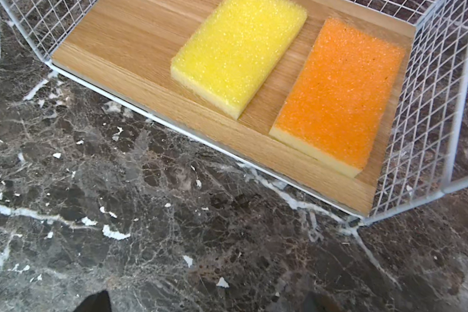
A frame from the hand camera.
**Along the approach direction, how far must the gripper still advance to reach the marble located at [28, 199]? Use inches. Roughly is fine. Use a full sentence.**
Depth-wise, along the approach, the marble located at [28, 199] lies in front of the fingers by 5 in.

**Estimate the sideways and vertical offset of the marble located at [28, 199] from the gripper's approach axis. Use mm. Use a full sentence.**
Aligning the claw with the marble located at [28, 199] in the tool frame takes 134 mm to the left and 43 mm down.

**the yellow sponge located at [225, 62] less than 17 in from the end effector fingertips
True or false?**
true

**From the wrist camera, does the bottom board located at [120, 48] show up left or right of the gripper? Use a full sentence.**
The bottom board located at [120, 48] is positioned to the gripper's left.

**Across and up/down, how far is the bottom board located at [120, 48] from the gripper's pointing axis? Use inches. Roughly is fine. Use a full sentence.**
To line the gripper up with the bottom board located at [120, 48] in its own frame, it should move 3 in to the left and 2 in up.

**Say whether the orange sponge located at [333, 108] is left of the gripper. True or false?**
false

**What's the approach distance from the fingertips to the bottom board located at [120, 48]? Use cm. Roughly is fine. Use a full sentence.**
In the gripper's forward direction, the gap from the tips to the bottom board located at [120, 48] measures 21 cm.

